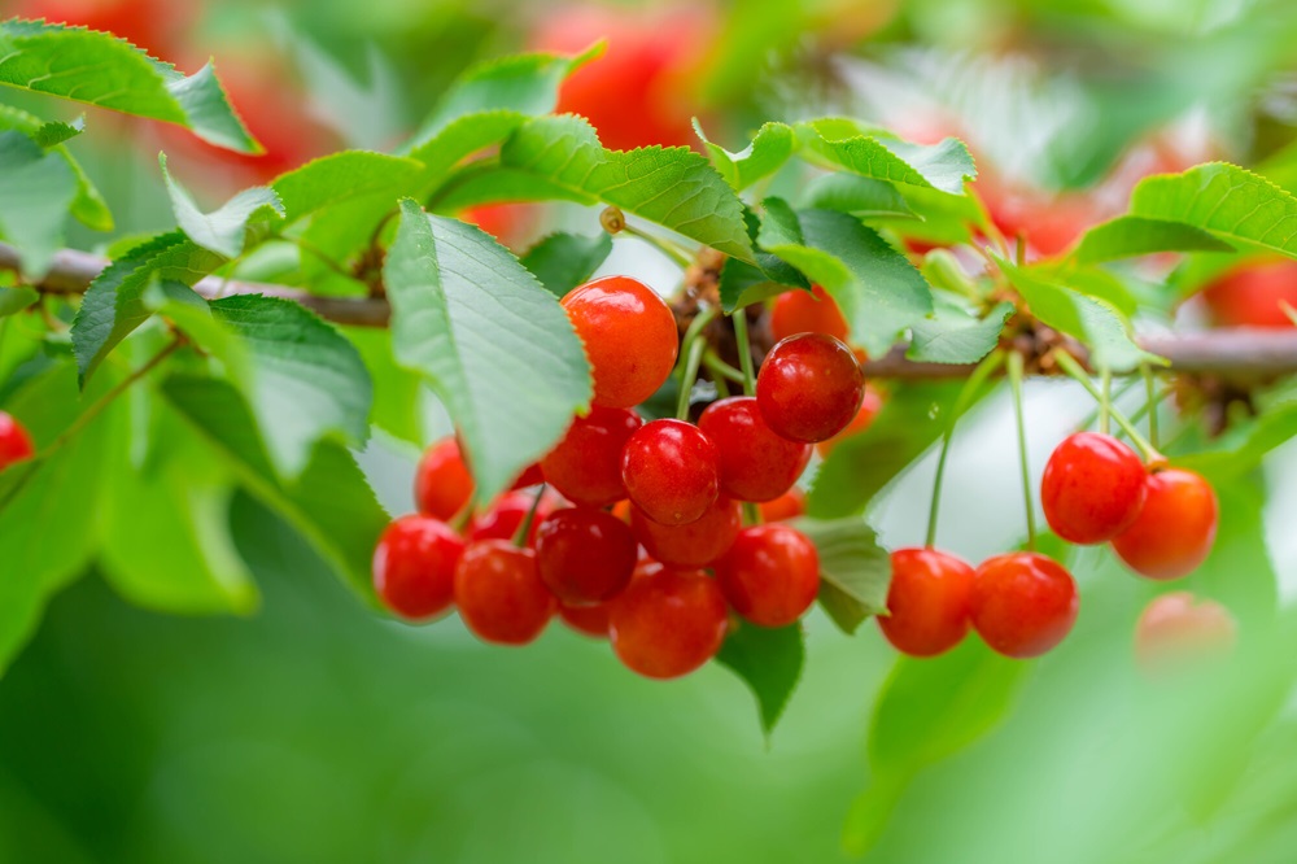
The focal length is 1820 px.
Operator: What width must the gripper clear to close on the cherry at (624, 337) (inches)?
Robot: About 0.8 in.
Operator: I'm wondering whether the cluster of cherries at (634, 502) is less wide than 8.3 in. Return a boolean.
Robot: True
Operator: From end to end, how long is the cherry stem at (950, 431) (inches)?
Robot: Estimated 1.6 in.
